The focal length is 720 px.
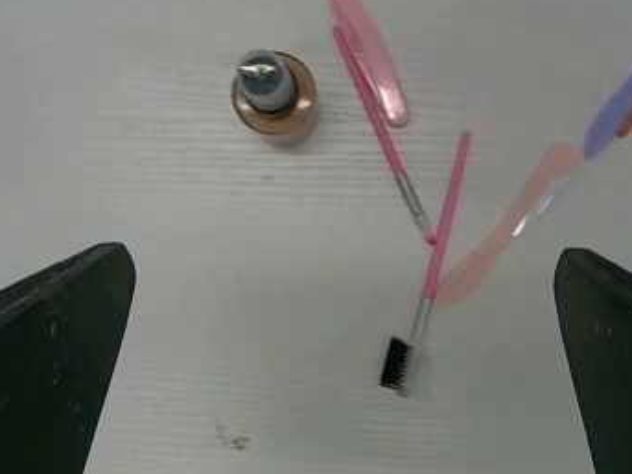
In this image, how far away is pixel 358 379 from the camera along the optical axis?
35.8 centimetres

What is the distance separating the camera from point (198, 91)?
0.357 metres

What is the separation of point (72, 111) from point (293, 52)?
11.3 cm

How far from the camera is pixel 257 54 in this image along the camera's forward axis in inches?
10.39

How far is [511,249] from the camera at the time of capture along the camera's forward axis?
1.161 ft

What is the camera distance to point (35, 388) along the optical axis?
0.369ft

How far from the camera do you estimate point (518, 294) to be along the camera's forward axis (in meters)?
0.354

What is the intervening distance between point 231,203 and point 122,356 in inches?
3.56

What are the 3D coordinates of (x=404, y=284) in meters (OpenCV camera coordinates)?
(0.044, 0.023, 0.356)

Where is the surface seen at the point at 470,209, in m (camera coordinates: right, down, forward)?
(0.077, -0.014, 0.354)

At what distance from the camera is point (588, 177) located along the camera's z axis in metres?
0.352

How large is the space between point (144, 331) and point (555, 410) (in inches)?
8.09

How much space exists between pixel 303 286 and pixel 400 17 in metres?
0.143

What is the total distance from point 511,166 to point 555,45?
2.61 inches

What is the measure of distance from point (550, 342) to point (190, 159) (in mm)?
199

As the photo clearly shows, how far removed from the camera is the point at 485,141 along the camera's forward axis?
0.353 metres

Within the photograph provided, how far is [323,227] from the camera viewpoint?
35.7 centimetres

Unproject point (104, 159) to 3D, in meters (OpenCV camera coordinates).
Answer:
(-0.103, -0.038, 0.359)
